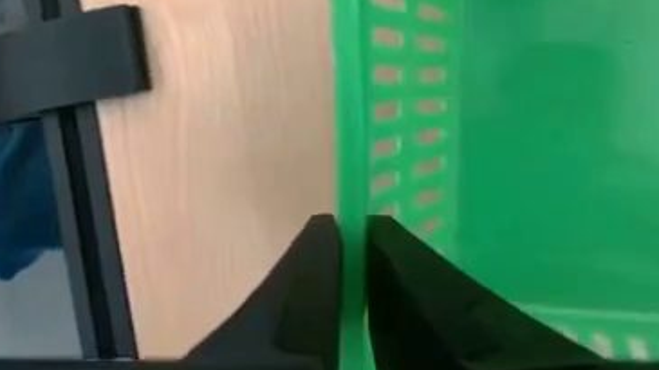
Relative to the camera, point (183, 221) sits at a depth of 16.7 centimeters.
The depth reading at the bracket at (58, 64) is 16.2 centimeters.
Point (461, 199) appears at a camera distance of 17.3 centimeters.
